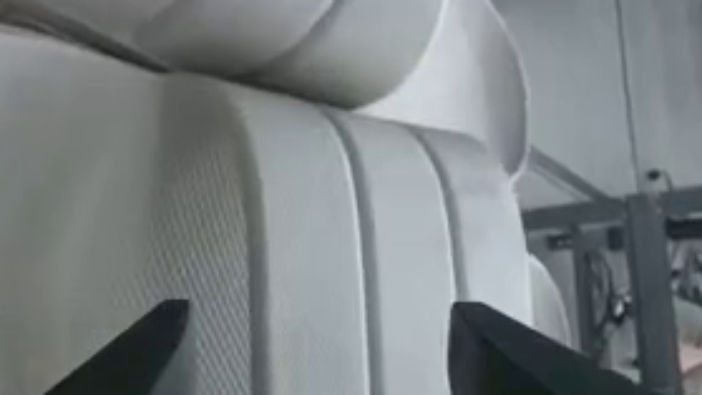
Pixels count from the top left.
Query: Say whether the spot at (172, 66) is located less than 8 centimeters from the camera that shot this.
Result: No.
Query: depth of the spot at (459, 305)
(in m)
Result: The camera sees the spot at (459, 305) at a depth of 0.106 meters.
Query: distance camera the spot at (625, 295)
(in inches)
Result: In this image, the depth of the spot at (625, 295) is roughly 115.4 inches.
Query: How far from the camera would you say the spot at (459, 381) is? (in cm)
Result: Along the camera's viewing axis, the spot at (459, 381) is 10.3 centimeters out.
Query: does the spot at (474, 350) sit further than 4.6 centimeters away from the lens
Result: Yes.
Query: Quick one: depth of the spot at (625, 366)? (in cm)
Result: The distance between the lens and the spot at (625, 366) is 281.9 centimeters.
